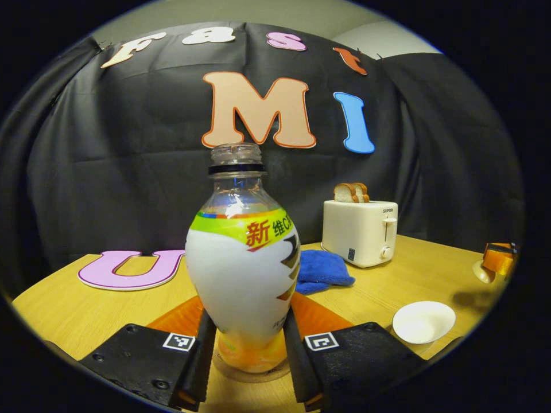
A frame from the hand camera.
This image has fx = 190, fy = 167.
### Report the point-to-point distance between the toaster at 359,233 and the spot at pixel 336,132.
17.6 inches

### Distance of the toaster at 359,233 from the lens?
15.4 inches

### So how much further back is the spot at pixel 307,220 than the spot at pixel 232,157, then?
20.9 inches

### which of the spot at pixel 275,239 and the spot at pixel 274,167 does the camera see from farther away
the spot at pixel 274,167

